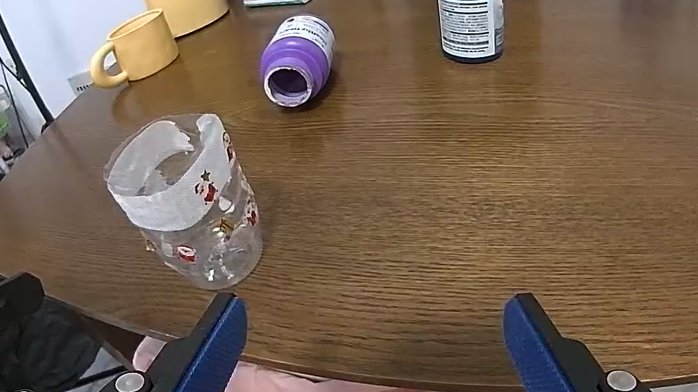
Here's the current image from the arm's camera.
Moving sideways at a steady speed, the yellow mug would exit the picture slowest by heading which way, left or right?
right
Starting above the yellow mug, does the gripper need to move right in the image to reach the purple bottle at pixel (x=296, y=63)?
yes
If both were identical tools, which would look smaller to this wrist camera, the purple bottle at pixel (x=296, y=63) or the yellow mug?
the yellow mug
